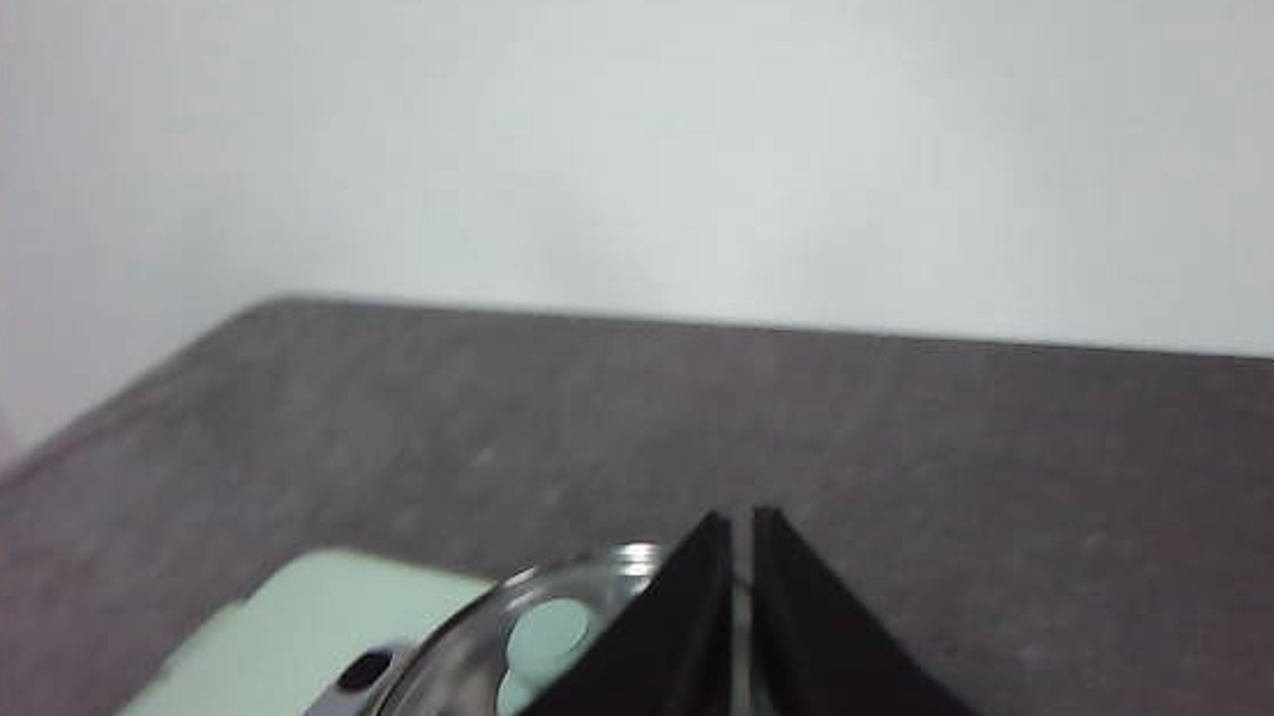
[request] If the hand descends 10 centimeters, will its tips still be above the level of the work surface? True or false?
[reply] True
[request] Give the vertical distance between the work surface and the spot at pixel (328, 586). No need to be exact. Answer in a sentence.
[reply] Its height is 9 centimeters.
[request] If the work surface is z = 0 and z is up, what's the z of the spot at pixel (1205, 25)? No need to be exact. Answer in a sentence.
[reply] Its height is 23 centimeters.
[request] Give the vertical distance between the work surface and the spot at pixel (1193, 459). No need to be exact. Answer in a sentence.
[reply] Its height is 0 centimeters.
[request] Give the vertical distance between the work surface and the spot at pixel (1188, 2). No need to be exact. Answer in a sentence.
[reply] It's 24 centimeters up.
